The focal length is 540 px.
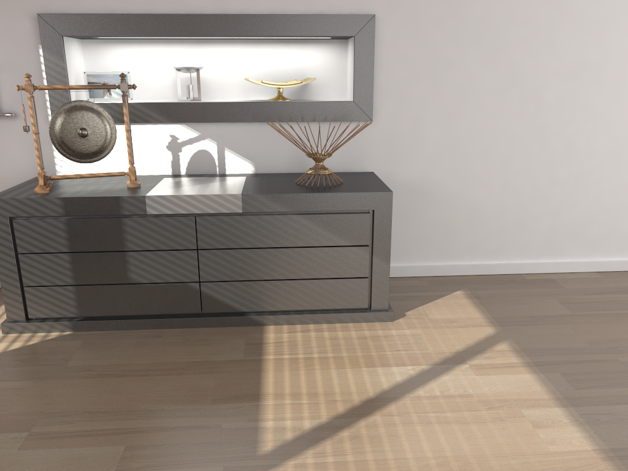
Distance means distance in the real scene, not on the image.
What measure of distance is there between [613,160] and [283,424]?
91.8 inches

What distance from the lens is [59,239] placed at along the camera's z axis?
7.58 ft

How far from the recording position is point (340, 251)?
2408mm

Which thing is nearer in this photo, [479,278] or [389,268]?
[389,268]

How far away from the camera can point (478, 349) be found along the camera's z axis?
2249 mm

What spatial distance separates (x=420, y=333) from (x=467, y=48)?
1.45 m

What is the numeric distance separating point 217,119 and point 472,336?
1.60 m

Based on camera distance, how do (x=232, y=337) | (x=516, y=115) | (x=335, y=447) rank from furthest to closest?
(x=516, y=115) → (x=232, y=337) → (x=335, y=447)

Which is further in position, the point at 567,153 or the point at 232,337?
the point at 567,153

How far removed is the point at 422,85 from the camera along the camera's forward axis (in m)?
2.78

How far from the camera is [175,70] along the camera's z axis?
9.55 ft

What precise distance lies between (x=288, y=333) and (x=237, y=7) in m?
1.56

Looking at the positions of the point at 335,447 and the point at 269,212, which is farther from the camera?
the point at 269,212

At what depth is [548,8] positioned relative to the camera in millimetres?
2710

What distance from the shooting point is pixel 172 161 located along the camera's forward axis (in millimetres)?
2802

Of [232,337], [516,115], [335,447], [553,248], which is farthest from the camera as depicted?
[553,248]

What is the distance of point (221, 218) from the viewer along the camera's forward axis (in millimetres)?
2329

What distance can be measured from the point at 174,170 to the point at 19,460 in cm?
158

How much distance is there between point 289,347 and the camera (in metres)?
2.27

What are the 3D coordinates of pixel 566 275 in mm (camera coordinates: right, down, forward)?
(1421, 226, 3062)

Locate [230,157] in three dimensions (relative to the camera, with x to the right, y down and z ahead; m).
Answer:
(-0.43, -0.40, 2.82)

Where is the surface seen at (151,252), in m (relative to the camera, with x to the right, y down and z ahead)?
(-0.70, 0.08, 2.35)

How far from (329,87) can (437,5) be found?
0.69 metres
